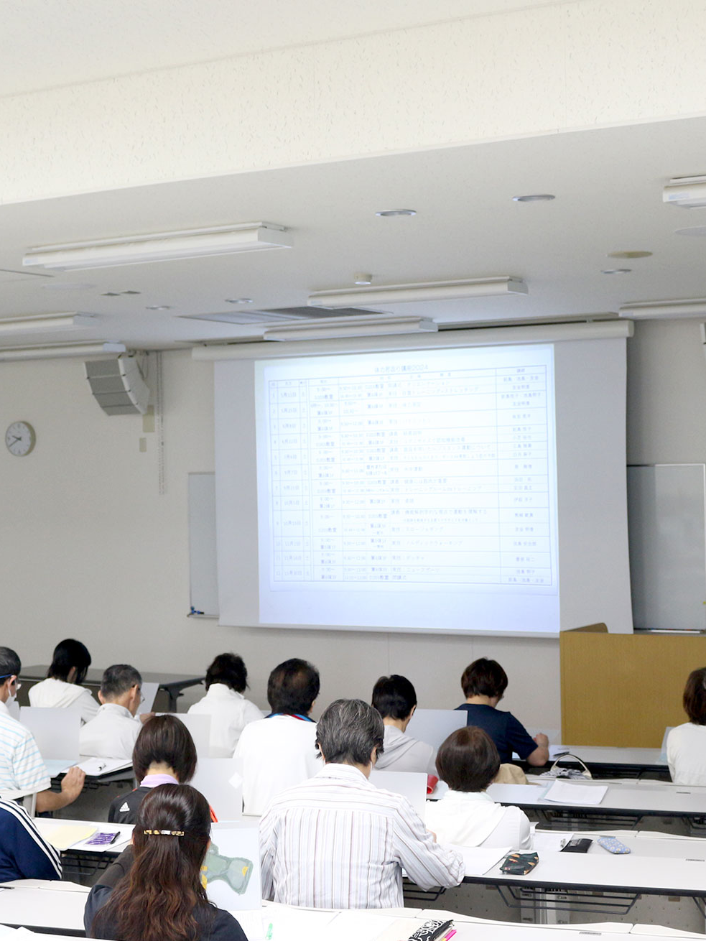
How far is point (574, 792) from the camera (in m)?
4.902
